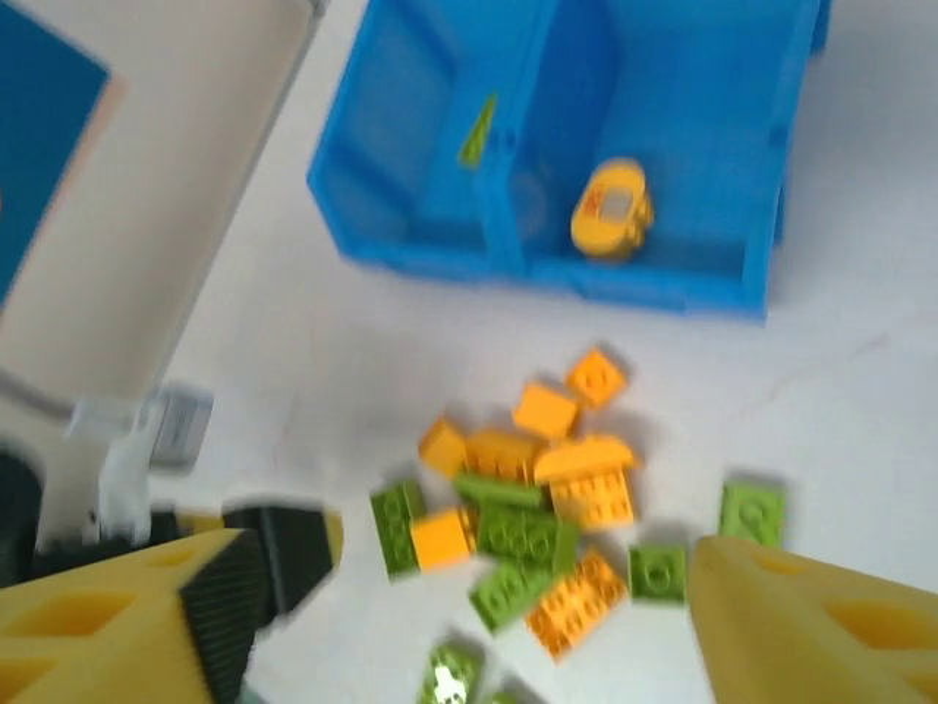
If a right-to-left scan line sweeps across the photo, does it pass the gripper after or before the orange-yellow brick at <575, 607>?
after

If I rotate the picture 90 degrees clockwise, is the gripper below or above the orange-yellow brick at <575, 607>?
above

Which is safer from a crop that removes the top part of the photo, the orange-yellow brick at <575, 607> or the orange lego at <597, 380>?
the orange-yellow brick

